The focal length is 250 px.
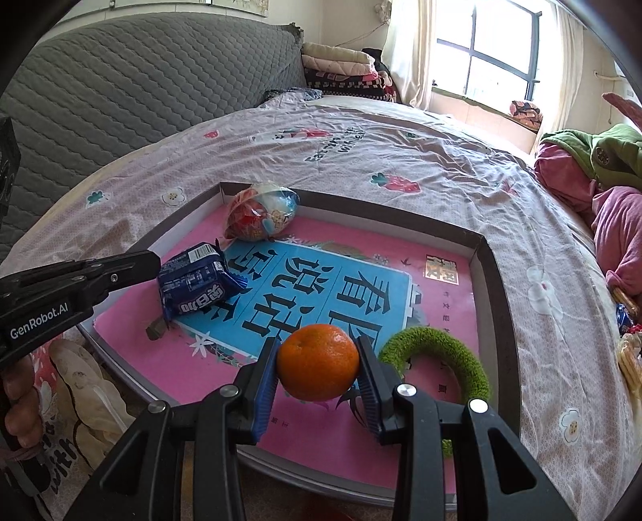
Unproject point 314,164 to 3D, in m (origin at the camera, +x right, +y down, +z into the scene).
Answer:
(-0.006, -0.188, 0.367)

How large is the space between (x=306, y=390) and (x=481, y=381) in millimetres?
93

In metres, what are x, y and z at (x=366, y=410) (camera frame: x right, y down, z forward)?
(0.018, 0.048, 0.081)

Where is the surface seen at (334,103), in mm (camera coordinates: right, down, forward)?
(75, -875, 983)

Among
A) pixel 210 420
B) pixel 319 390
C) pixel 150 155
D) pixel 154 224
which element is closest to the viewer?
pixel 210 420

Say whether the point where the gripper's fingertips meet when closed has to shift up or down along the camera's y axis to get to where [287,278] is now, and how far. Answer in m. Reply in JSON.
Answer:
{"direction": "up", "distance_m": 0.038}

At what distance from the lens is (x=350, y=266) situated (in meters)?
0.204

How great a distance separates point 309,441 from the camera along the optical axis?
0.353 feet

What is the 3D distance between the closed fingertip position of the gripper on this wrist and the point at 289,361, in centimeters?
3.4

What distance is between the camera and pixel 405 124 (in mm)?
599

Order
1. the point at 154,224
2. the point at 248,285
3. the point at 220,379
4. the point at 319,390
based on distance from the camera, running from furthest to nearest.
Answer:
1. the point at 154,224
2. the point at 248,285
3. the point at 220,379
4. the point at 319,390

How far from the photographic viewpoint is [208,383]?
12.7 cm

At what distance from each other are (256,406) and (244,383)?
13mm

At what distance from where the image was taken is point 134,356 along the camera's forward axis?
13.3 centimetres

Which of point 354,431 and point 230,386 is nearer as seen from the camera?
point 230,386

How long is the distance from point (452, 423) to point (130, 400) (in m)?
0.174

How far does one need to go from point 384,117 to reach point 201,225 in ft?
2.224

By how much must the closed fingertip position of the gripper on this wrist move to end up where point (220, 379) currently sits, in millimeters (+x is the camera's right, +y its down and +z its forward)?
(-59, 22, 1)

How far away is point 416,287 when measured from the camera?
0.188 m

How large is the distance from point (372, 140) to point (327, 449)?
0.552 metres

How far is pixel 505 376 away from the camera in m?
0.108

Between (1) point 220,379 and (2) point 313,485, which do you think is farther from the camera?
(1) point 220,379

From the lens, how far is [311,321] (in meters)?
0.163

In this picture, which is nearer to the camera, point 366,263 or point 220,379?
point 220,379

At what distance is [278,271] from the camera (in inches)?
7.75

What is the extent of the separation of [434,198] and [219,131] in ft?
1.718

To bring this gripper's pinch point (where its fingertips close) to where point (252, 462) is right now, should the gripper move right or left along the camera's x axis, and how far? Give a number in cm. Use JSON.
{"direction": "left", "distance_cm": 2.8}
